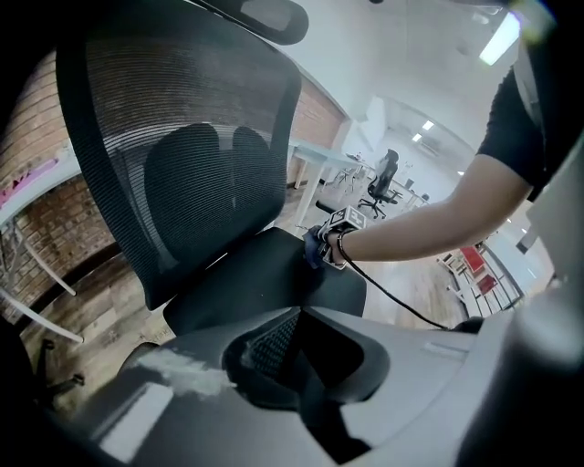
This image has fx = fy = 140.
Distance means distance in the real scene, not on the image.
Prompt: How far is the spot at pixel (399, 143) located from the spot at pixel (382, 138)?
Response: 0.62 metres

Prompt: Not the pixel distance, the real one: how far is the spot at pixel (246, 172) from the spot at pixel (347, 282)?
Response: 0.44 metres

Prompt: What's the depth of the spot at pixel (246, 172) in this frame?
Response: 0.27 metres

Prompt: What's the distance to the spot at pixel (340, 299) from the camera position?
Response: 0.40 metres

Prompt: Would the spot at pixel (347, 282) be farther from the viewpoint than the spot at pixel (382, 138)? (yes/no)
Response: no

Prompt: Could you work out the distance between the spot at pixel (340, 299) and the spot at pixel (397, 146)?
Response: 5.89 metres

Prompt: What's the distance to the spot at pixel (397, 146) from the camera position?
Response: 3.69 metres

